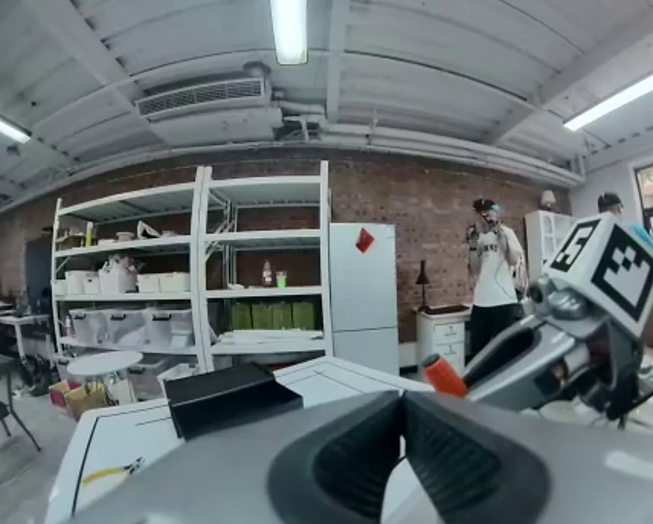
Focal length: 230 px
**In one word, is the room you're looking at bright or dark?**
Bright

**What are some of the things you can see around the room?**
I can see white shelves holding bins, a pale fridge, a table with a black box and pliers, a small drawer cabinet with a lamp, and a person standing by the brick wall.

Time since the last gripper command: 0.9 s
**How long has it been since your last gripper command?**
0.9 seconds

**At what distance from the camera does the handle at pixel column 437, row 375 appear (centimetres)?**
15 cm

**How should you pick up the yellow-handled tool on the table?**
Grip it gently but firmly around its yellow handles, keeping clear of the metal jaws.

